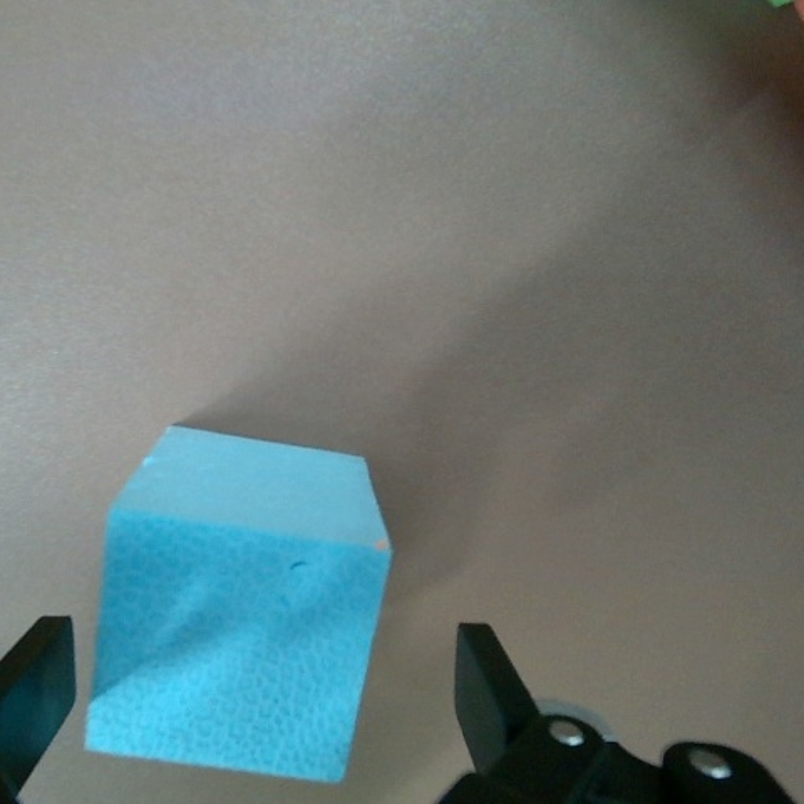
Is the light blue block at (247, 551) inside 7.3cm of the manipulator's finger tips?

yes

